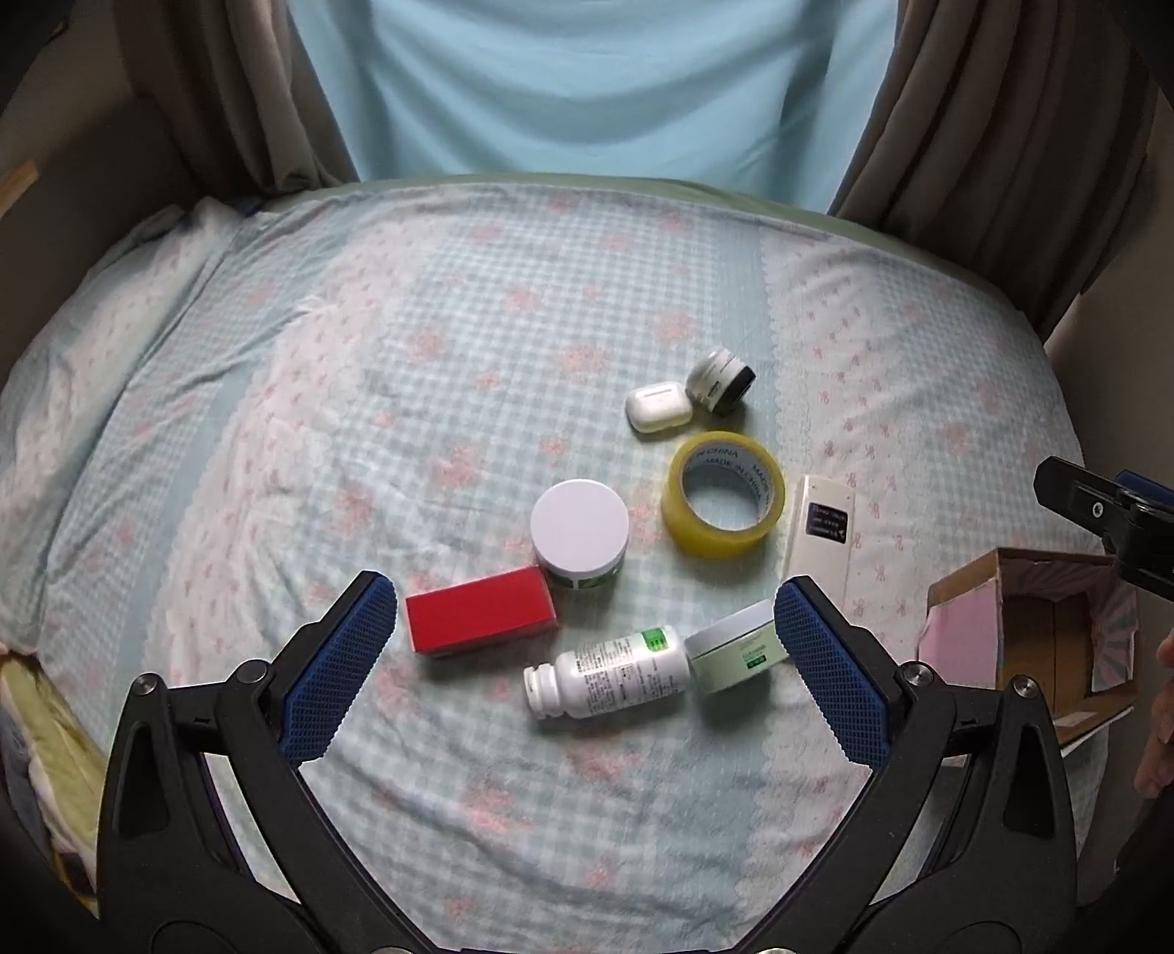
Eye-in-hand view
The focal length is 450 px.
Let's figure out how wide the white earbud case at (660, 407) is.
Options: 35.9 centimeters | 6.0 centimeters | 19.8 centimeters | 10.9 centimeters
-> 6.0 centimeters
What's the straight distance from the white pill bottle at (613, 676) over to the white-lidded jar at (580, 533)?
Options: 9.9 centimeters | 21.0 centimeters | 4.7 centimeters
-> 9.9 centimeters
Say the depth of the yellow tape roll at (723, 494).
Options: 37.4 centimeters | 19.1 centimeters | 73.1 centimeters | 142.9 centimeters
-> 37.4 centimeters
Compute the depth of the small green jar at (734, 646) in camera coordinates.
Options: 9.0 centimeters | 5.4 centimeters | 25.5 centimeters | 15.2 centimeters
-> 25.5 centimeters
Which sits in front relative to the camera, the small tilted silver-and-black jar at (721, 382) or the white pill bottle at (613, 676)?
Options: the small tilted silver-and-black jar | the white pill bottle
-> the white pill bottle
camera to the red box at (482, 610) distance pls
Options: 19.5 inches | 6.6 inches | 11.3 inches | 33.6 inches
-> 11.3 inches
